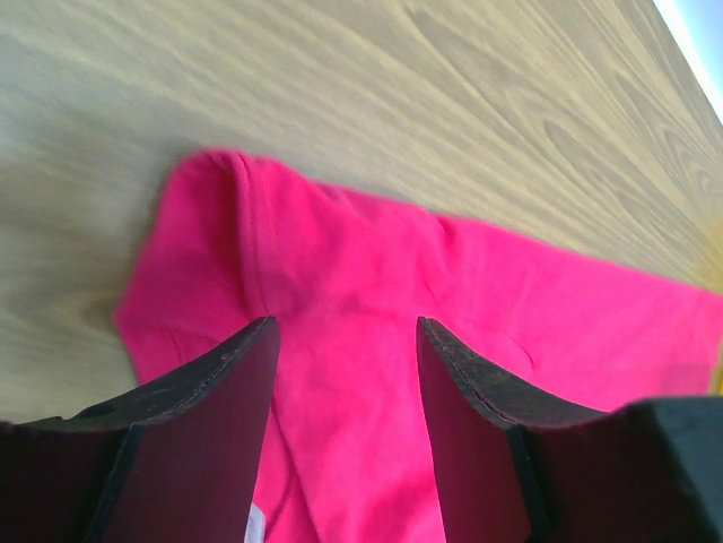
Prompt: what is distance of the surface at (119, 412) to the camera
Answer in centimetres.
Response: 7.3 centimetres

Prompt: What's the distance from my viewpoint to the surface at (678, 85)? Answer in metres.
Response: 0.377 metres

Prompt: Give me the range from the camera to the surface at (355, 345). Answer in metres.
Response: 0.208 metres

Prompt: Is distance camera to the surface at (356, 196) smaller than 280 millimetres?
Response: Yes

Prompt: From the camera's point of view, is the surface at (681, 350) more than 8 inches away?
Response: Yes

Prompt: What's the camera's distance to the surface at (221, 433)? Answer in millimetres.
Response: 93 millimetres

